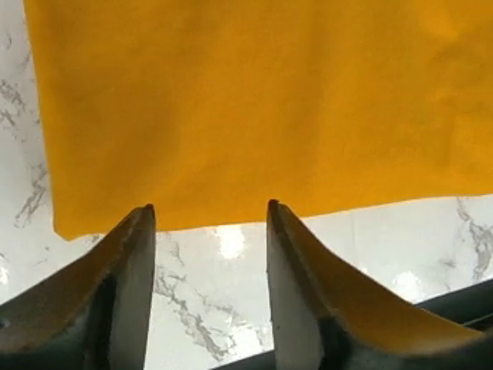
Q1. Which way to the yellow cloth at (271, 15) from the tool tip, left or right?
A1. Right.

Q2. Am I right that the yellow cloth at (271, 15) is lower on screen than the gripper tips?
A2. No.

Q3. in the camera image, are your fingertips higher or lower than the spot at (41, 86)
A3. Lower.

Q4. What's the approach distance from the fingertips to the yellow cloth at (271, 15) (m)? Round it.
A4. 0.09 m.

